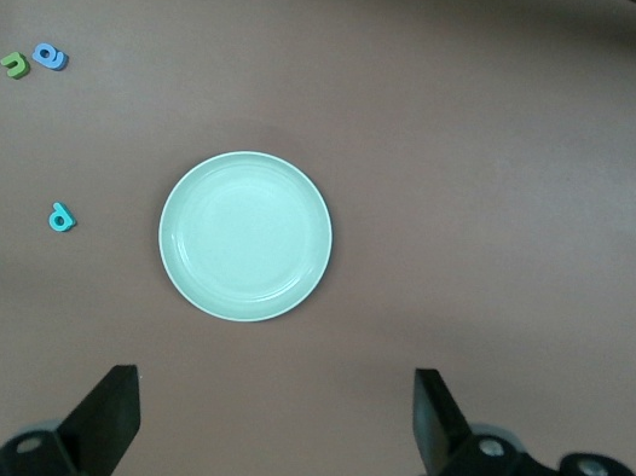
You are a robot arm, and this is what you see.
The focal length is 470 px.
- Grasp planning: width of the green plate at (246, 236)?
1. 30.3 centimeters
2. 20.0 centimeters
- 2
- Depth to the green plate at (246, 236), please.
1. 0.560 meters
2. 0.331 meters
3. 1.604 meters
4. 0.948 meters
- 1
